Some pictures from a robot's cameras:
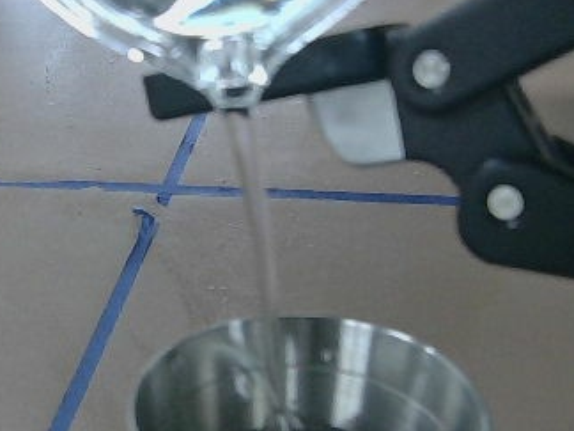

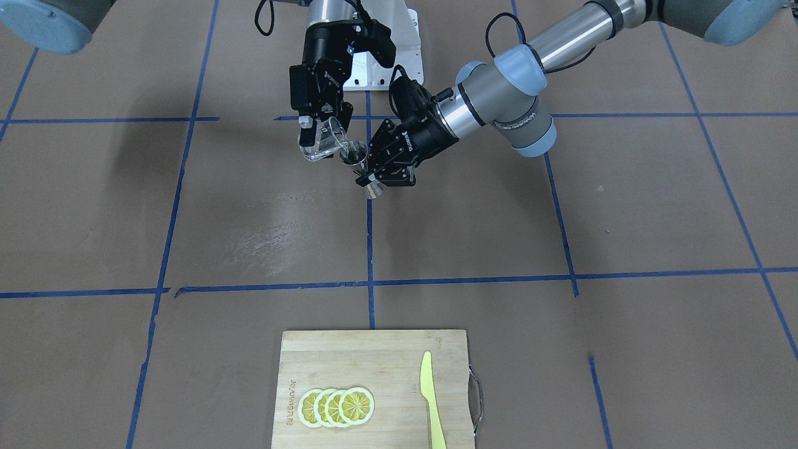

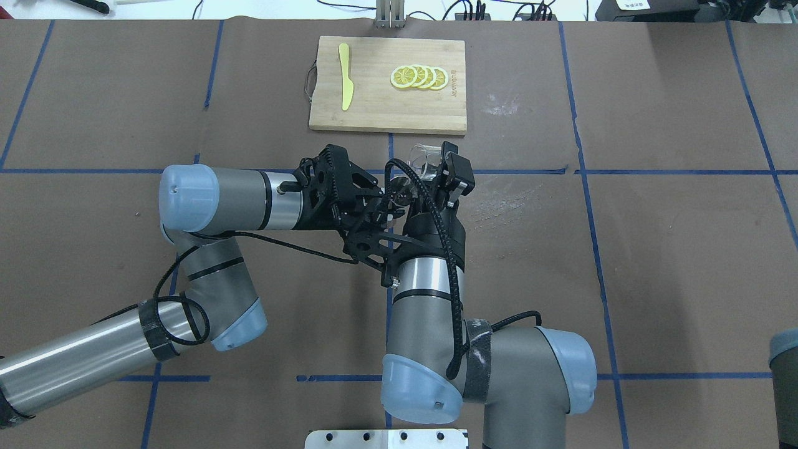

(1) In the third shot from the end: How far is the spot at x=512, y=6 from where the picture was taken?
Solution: About 10.6 cm.
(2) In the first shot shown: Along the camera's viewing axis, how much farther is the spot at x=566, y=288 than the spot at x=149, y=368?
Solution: About 29.2 cm.
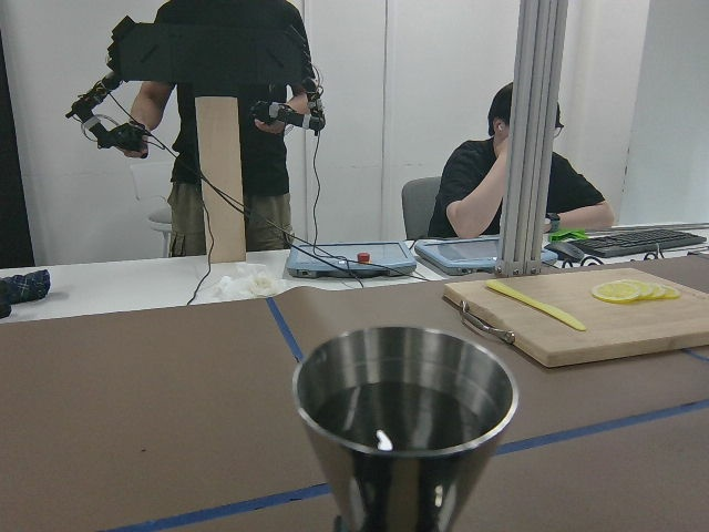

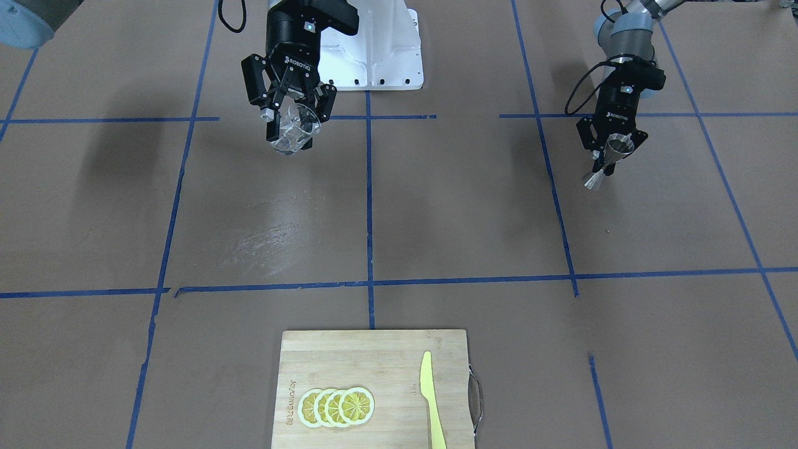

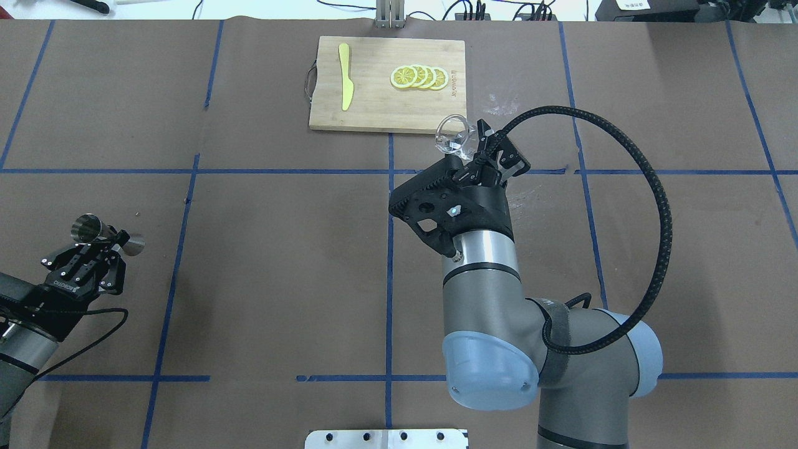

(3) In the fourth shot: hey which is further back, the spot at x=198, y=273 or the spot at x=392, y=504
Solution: The spot at x=198, y=273.
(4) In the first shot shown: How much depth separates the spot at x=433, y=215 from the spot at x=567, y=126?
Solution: About 8.0 cm.
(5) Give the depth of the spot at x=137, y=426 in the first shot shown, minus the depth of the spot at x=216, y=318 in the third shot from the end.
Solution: -48.2 cm.
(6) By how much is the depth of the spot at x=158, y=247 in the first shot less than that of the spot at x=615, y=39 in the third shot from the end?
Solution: 192.6 cm.
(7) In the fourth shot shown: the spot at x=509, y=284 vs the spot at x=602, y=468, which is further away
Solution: The spot at x=509, y=284.
